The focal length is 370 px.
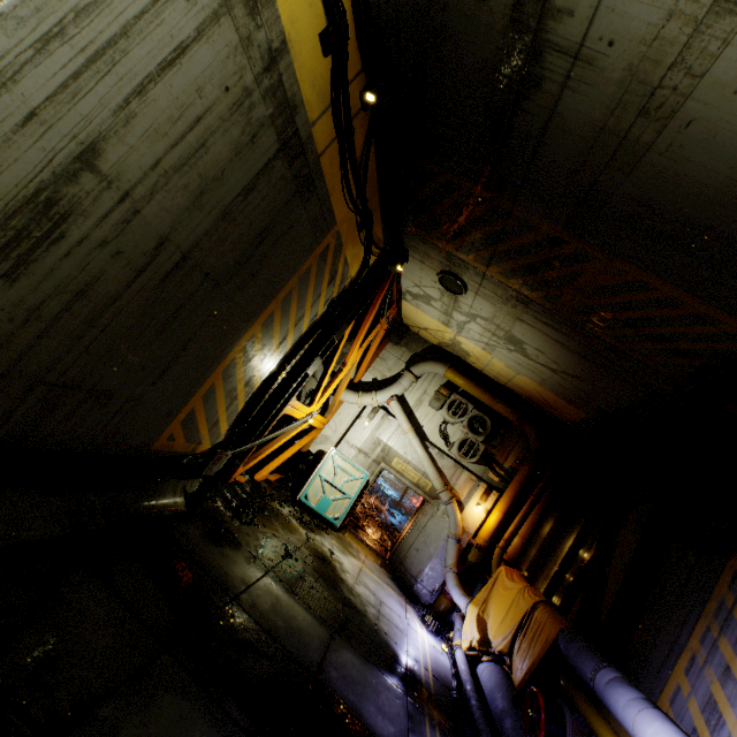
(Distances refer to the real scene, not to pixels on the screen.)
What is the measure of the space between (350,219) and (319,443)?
8765 mm

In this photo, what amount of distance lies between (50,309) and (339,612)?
22.3ft

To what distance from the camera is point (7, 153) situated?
2291mm

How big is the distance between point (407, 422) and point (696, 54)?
1044cm

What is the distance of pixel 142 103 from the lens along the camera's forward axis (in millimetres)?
2734

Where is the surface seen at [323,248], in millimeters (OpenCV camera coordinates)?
(-744, -1968, 6027)

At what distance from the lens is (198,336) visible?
475cm

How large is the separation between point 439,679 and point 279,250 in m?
8.50

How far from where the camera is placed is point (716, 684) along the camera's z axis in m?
5.06

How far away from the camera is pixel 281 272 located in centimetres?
545

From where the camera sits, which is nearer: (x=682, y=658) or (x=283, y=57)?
(x=283, y=57)

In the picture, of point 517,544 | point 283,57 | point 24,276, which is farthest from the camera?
point 517,544

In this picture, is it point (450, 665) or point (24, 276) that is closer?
point (24, 276)

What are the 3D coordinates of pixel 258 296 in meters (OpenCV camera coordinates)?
(-1.59, -1.04, 5.32)

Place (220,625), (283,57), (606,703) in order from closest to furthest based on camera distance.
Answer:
1. (283,57)
2. (220,625)
3. (606,703)

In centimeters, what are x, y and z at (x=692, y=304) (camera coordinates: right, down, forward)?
(460, -91, 523)

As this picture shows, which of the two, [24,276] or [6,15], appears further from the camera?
[24,276]

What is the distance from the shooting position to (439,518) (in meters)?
12.0

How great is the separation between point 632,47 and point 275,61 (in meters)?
3.27

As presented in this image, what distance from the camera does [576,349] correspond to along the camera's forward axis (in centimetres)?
803

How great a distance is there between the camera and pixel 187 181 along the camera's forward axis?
3387 mm

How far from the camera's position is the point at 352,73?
170 inches

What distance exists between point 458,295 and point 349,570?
24.5ft
